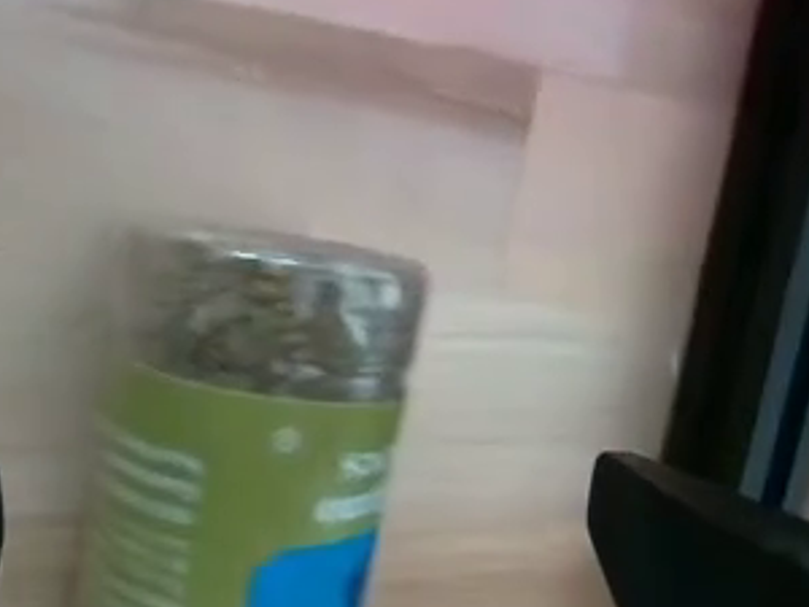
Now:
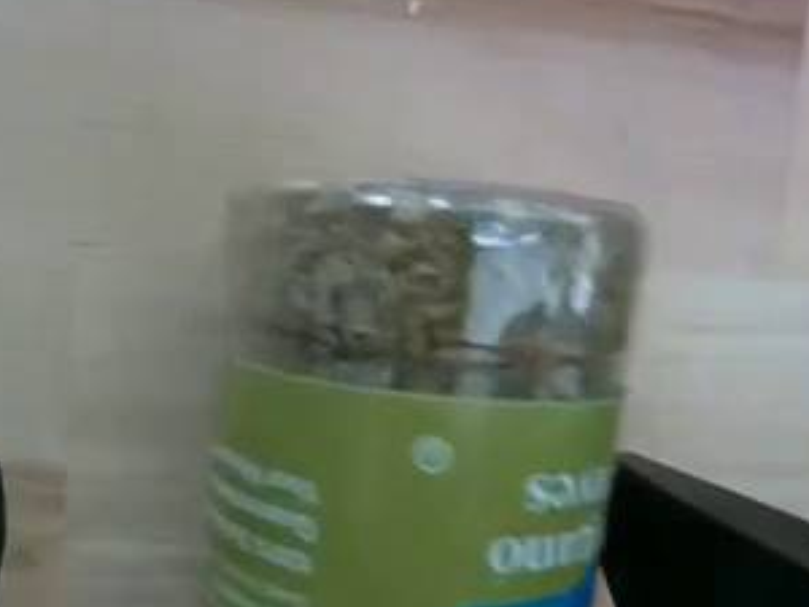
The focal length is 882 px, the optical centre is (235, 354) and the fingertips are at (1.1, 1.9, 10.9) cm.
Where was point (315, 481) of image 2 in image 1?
[200, 458]
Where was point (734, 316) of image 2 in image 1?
[468, 329]
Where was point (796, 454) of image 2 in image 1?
[503, 429]
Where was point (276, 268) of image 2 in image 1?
[172, 298]
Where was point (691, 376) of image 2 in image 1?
[431, 370]
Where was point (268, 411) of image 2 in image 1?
[166, 405]
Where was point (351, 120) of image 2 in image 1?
[207, 165]
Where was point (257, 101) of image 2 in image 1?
[134, 143]
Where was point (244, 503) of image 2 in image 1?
[137, 473]
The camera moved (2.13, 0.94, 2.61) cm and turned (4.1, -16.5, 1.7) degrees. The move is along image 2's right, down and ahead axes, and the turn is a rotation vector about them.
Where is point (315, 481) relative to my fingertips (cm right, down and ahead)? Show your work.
Match in image 1: (200, 458)
Lens distortion: small
Corrected for the turn = (200, 458) rotated by (-4.1, 16.5, -1.7) degrees = (464, 525)
Disparity in x = 464 - 315 = 149 px
Pixels from centre = 464 - 235 = 229 px
Depth = (focal length * move right - pixels from centre * move ahead) / disparity = (882 * 2.13 - 229 * 2.61) / 149 = (1878.66 - 597.69) / 149 = 1280.97 / 149 = 8.6 cm
Right of the camera = (x - centre x) * depth / focal length = (315 - 235) * 8.6 / 882 = 0.8 cm
Down from the camera = (y - centre y) * depth / focal length = (481 - 354) * 8.6 / 882 = 1.2 cm
Offset = (right, down, depth) - fingertips = (0.8, 1.2, 8.6) - (1.1, 1.9, 10.9) = (-0.3, -0.7, -2.3) cm
Between the fingers? maybe
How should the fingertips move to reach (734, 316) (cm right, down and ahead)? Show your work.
Match in image 1: (468, 329)
Lens distortion: small
Corrected for the turn = (468, 329) rotated by (-4.1, 16.5, -1.7) degrees = (771, 382)
Disparity in y = 382 - 316 = 66 px
Pixels from centre = 382 - 354 = 28 px
Depth = (focal length * move down - pixels from centre * move ahead) / disparity = (882 * 0.94 - 28 * 2.61) / 66 = (829.08 - 73.08) / 66 = 756 / 66 = 11.5 cm
Right of the camera = (x - centre x) * depth / focal length = (734 - 235) * 11.5 / 882 = 6.5 cm
Down from the camera = (y - centre y) * depth / focal length = (316 - 354) * 11.5 / 882 = -0.5 cm
Offset = (right, down, depth) - fingertips = (6.5, -0.5, 11.5) - (1.1, 1.9, 10.9) = (5.4, -2.4, 0.6) cm
Between the fingers? no
